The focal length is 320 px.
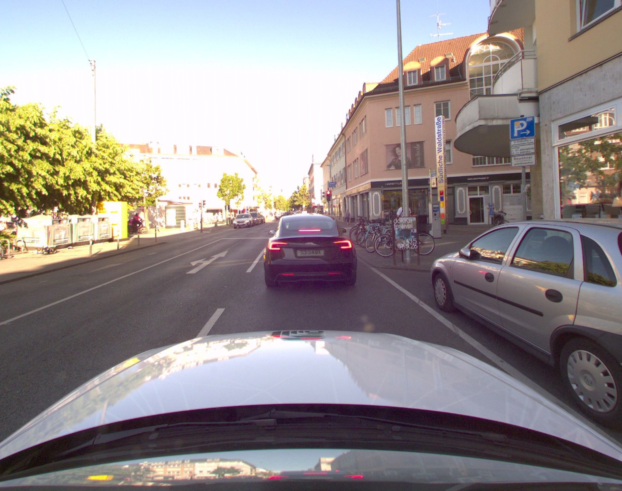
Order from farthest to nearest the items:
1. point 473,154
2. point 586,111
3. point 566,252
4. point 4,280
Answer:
1. point 473,154
2. point 4,280
3. point 586,111
4. point 566,252

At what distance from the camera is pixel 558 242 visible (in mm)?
2982

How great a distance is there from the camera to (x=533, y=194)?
1111 centimetres

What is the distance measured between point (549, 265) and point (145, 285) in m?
6.94

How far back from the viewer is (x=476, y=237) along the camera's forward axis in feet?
13.9

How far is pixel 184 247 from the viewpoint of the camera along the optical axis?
1514 cm

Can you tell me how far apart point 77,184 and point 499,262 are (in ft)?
64.6

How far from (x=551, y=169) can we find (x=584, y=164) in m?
0.85

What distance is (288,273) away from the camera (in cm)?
588

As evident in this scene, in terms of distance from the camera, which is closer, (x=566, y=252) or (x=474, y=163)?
(x=566, y=252)

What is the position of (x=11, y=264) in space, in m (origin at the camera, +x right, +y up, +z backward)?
(-10.48, -0.66, -10.69)

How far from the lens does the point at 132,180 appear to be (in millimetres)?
21740

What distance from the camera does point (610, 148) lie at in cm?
843

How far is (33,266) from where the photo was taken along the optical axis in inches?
408

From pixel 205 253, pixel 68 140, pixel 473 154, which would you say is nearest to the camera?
pixel 205 253

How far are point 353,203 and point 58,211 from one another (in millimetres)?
27935

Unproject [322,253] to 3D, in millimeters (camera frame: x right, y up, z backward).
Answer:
(179, -134, -5926)

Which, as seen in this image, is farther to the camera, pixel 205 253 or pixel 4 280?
pixel 205 253

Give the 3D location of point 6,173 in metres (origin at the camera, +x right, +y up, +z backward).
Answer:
(-12.72, 2.94, -12.34)

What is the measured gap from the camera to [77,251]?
1407cm

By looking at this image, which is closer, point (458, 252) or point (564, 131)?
point (458, 252)

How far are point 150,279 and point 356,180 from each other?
93.0 ft

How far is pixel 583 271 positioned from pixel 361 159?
29.1m
